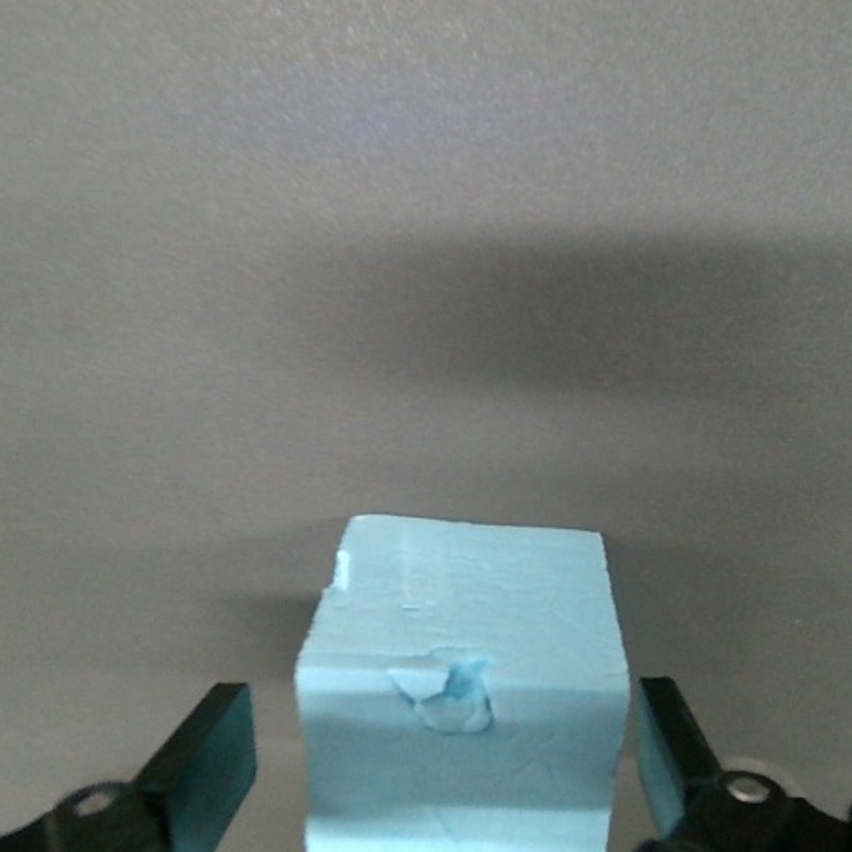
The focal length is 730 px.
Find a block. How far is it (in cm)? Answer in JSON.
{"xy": [464, 676], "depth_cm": 12.3}
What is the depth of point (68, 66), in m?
0.138
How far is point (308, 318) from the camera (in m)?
0.155
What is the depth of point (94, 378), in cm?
16.1
